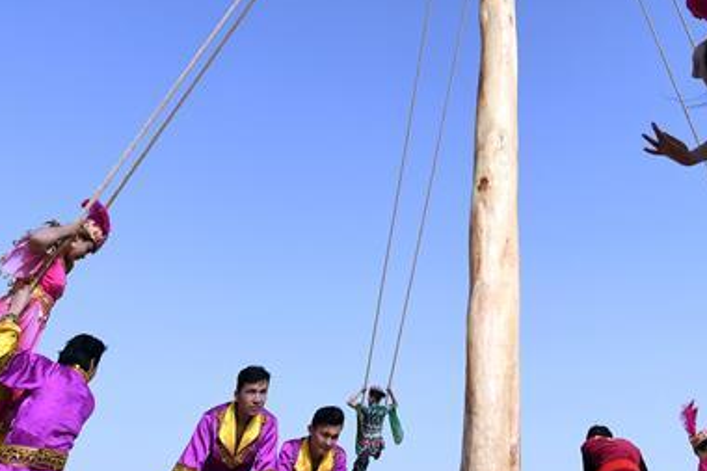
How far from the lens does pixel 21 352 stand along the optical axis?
14.8ft

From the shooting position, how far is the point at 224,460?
509cm

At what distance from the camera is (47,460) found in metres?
4.36

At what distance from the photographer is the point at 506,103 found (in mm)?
5917

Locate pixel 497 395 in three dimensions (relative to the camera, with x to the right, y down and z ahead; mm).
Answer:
(981, 1032, 5308)

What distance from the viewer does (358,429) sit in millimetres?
5953

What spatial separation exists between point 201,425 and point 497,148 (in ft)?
8.74

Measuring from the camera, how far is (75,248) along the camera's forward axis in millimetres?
4736

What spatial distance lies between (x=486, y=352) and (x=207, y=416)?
1767 mm

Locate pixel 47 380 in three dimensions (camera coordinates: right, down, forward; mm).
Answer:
(-1480, 693, 4550)

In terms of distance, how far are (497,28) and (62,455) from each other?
404 cm

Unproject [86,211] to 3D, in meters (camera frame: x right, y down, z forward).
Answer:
(-1.38, -0.16, 4.67)

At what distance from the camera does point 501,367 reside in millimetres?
5369

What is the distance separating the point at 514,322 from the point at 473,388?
1.71ft

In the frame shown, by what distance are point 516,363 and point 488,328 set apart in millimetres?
304

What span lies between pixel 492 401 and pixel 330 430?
3.44 feet

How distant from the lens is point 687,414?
19.2 ft

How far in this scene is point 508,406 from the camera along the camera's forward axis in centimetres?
533
